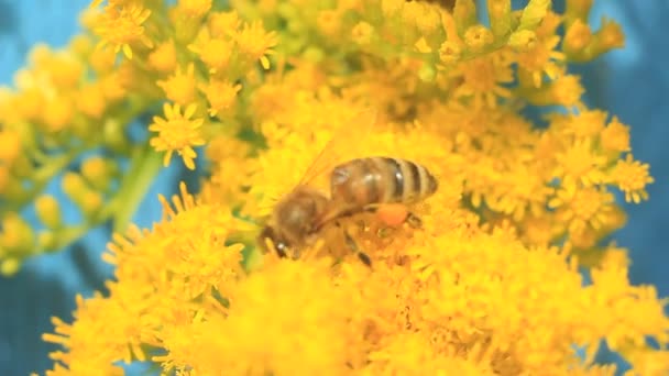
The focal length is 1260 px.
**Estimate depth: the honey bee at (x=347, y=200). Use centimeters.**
8.5 cm

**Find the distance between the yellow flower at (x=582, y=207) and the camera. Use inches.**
3.7 in

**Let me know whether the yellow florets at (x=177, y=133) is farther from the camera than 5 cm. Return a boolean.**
True

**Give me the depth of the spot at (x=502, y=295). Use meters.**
0.084 m

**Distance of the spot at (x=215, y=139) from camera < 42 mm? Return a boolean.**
False

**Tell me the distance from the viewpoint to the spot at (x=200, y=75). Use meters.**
0.095 m

